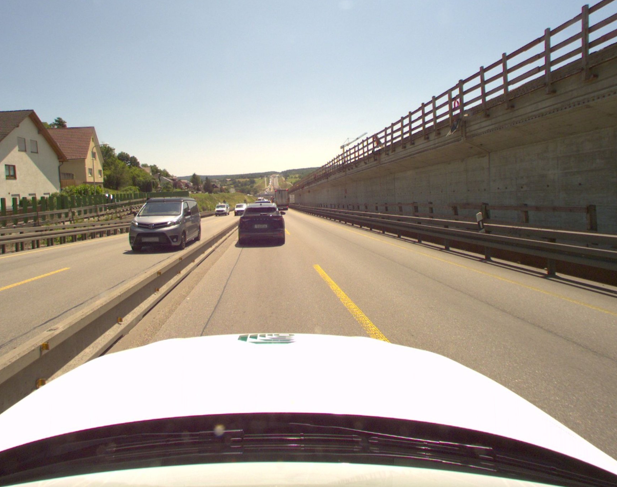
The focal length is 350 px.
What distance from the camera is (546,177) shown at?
40.5ft

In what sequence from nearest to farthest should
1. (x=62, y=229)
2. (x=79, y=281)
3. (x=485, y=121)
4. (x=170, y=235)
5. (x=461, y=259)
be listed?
(x=79, y=281)
(x=461, y=259)
(x=170, y=235)
(x=485, y=121)
(x=62, y=229)

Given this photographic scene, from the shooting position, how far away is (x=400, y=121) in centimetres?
2046

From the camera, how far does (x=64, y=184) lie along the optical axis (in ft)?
124

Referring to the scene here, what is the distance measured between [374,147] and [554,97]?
1498cm

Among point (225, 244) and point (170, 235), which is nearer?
point (170, 235)

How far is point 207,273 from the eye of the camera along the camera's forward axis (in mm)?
7614

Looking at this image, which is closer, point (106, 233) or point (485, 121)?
point (485, 121)

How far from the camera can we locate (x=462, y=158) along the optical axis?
55.0 feet

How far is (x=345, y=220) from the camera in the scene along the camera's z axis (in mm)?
25679

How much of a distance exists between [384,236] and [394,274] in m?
8.63

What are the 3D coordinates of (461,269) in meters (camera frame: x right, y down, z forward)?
(3.31, 0.52, 8.34)

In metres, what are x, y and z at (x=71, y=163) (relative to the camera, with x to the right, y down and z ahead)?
(-34.66, -11.39, 45.32)

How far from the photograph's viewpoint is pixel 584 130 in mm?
10714

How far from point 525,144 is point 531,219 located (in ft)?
8.52

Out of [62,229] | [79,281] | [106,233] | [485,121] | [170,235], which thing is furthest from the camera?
[106,233]

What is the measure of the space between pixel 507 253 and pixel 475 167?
665 centimetres

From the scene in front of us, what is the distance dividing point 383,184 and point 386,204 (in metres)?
5.14

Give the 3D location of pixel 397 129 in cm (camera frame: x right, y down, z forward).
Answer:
(516, -674, 2082)

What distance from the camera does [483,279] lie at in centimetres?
743

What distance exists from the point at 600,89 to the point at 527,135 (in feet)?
10.6

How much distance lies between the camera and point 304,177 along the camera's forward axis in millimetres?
69124

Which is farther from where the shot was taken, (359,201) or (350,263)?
(359,201)
